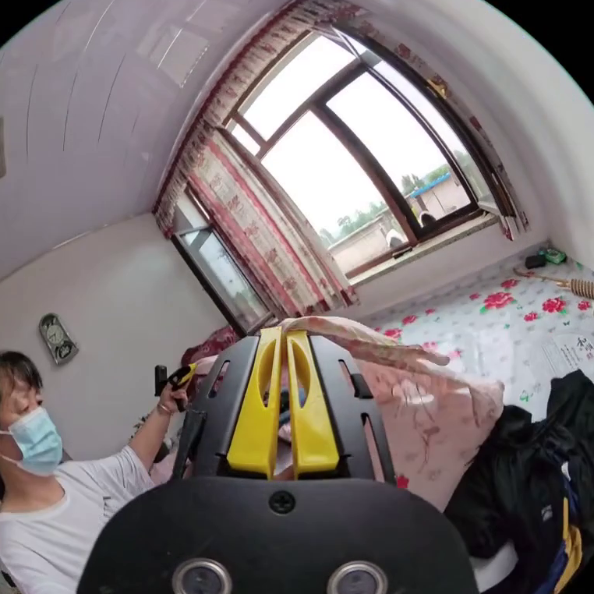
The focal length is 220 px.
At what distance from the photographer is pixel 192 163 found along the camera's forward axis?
1843mm

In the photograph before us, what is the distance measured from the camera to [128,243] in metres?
1.94

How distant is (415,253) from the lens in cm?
149.9

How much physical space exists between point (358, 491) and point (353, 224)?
6.637 feet

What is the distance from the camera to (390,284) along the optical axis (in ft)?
5.44

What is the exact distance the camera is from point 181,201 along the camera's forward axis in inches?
87.04

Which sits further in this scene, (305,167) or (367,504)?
(305,167)

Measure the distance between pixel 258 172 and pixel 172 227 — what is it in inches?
48.99

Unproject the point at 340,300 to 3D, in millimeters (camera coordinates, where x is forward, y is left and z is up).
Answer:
(1897, -377, -24)

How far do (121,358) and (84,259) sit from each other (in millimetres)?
1082

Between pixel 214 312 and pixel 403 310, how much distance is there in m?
1.99

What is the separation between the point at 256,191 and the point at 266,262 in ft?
2.17

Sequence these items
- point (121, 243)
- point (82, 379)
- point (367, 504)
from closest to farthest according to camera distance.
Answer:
1. point (367, 504)
2. point (82, 379)
3. point (121, 243)

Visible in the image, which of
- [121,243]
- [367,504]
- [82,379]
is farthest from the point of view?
[121,243]

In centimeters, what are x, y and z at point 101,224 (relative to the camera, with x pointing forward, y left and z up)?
(173.2, 206.1, 89.1)

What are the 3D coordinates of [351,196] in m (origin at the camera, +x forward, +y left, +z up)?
(1.790, -0.479, 0.876)

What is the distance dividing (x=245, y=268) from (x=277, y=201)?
740 millimetres

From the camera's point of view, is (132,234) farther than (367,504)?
Yes

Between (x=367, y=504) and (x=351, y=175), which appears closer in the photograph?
(x=367, y=504)

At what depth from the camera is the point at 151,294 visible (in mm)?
1976

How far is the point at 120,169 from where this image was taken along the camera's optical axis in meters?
1.44

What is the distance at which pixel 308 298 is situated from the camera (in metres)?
2.04

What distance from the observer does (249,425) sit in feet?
0.20
